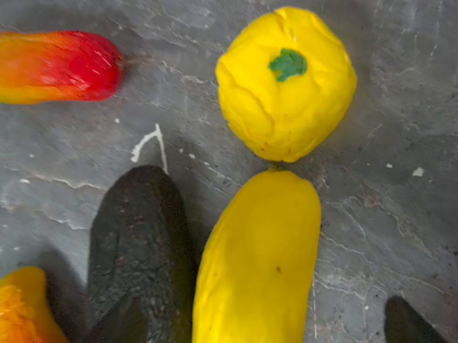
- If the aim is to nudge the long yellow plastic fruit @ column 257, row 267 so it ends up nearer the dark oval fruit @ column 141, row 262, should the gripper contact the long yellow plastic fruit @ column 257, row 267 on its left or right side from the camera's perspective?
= right
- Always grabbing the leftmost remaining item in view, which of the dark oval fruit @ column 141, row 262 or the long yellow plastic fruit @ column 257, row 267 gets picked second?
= the long yellow plastic fruit
